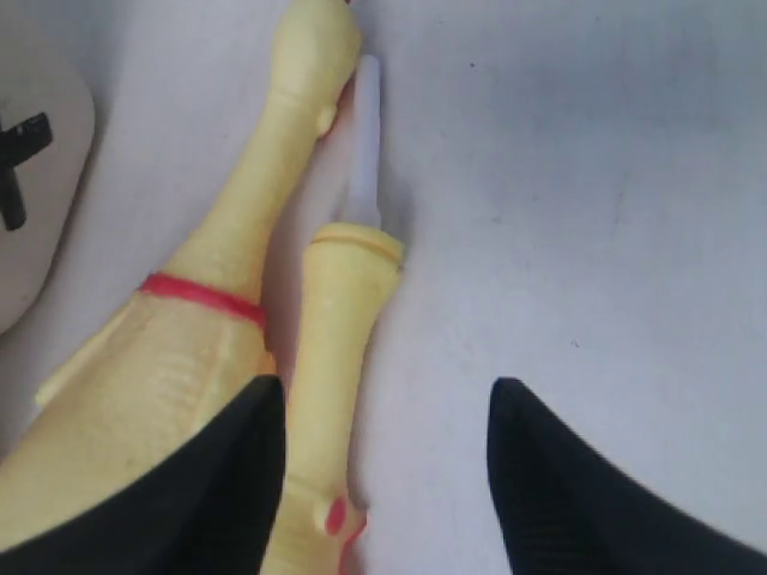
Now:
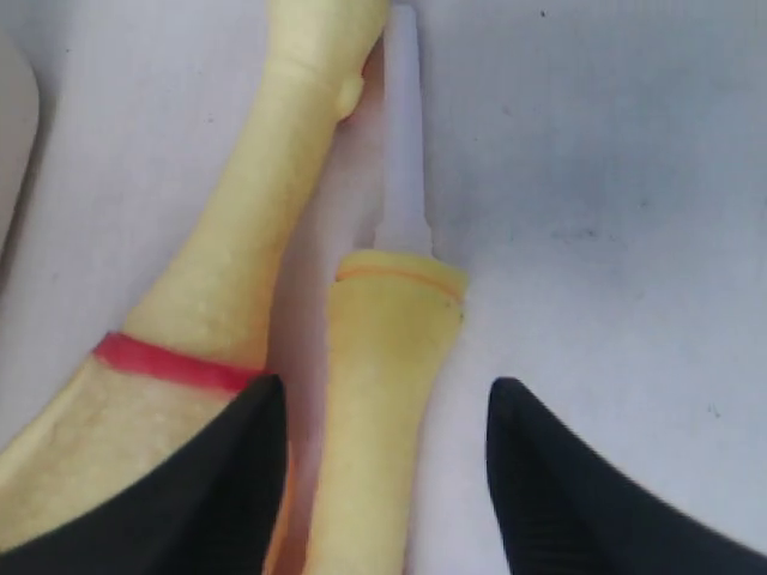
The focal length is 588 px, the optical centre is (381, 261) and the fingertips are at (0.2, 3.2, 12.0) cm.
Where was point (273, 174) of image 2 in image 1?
[270, 170]
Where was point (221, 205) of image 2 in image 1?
[232, 190]
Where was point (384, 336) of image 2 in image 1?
[343, 283]
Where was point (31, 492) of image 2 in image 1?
[94, 377]
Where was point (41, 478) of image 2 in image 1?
[102, 366]
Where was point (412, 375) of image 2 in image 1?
[363, 314]
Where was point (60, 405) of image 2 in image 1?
[116, 322]
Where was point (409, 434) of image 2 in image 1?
[358, 353]
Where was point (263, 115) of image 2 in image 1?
[264, 130]
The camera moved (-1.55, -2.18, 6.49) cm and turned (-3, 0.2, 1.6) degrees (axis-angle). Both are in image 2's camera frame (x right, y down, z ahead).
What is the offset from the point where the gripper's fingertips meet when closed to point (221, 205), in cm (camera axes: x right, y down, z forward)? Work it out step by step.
In image 1: (232, 190)
Lens distortion: small
Without the rotation = (232, 190) rotated by (3, -0.2, -1.6) degrees = (226, 163)
Disparity in y = 163 - 205 = -42 px
Pixels from centre = 163 - 261 = -98 px
Depth = (focal length * move down - pixels from centre * move ahead) / disparity = (588 * (-2.18) - (-98) * 6.49) / (-42) = (-1281.84 - (-636.02)) / (-42) = -645.82 / (-42) = 15.4 cm
Right of the camera = (x - centre x) * depth / focal length = (221 - 381) * 15.4 / 588 = -4.2 cm
Down from the camera = (y - centre y) * depth / focal length = (205 - 261) * 15.4 / 588 = -1.5 cm
Offset = (right, down, depth) - fingertips = (-4.2, -1.5, 15.4) - (0.2, 3.2, 12.0) = (-4.4, -4.7, 3.4) cm
Between the fingers? no
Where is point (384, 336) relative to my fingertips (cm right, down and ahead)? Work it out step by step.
In image 1: (343, 283)
Lens distortion: small
Without the rotation = (343, 283) rotated by (3, -0.2, -1.6) degrees = (341, 253)
Disparity in y = 253 - 336 = -83 px
Pixels from centre = 253 - 261 = -8 px
Depth = (focal length * move down - pixels from centre * move ahead) / disparity = (588 * (-2.18) - (-8) * 6.49) / (-83) = (-1281.84 - (-51.92)) / (-83) = -1229.92 / (-83) = 14.8 cm
Right of the camera = (x - centre x) * depth / focal length = (384 - 381) * 14.8 / 588 = 0.1 cm
Down from the camera = (y - centre y) * depth / focal length = (336 - 261) * 14.8 / 588 = 1.9 cm
Offset = (right, down, depth) - fingertips = (0.1, 1.9, 14.8) - (0.2, 3.2, 12.0) = (-0.1, -1.3, 2.8) cm
Between the fingers? no
